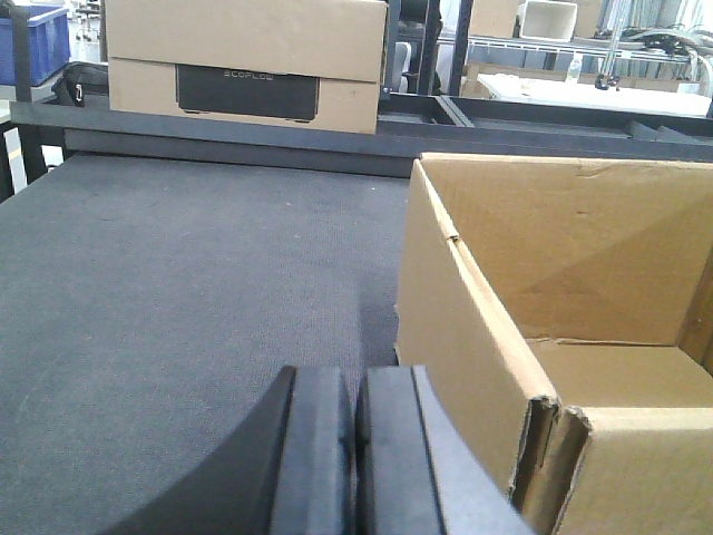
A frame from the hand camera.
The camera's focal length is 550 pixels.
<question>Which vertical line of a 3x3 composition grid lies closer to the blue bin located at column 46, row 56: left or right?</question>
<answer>Left</answer>
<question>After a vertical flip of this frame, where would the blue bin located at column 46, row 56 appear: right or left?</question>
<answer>Left</answer>
